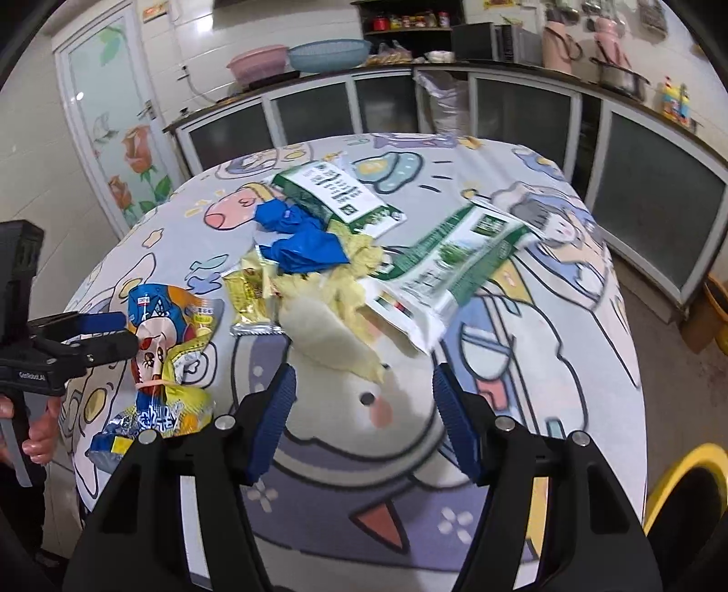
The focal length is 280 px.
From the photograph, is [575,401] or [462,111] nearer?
[575,401]

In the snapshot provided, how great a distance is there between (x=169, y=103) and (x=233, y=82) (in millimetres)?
456

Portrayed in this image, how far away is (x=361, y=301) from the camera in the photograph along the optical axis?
0.202 metres

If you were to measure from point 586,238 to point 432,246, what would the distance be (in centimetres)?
21.0

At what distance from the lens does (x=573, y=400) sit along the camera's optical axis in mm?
138

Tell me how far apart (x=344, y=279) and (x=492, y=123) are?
4.582 ft

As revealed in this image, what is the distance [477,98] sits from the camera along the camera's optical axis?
42.26 inches

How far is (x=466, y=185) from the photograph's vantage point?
0.349 m

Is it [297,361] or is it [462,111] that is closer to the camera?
[297,361]

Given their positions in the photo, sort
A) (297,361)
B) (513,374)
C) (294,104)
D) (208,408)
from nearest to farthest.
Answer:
(208,408) < (513,374) < (297,361) < (294,104)

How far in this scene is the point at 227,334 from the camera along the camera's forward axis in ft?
0.711

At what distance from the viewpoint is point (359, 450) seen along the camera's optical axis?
0.475 feet

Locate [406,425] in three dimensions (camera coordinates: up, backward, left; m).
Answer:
(-0.077, -0.153, -0.025)

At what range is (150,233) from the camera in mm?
400

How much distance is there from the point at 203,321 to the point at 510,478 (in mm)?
248

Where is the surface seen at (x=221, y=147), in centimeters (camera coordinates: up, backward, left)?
(74.2, -113.1, 71.5)

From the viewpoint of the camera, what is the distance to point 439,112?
135.3 centimetres

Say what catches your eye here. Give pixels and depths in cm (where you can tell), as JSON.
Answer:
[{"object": "yellow-rimmed bin", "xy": [683, 492]}, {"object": "pink basin", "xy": [257, 64]}, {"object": "cartoon-print cloth", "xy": [569, 364], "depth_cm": 15.6}, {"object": "green-and-white bag", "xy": [337, 191], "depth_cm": 28.3}, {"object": "blue basket", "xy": [330, 53]}, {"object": "green-and-white milk carton", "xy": [455, 264], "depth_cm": 20.9}]
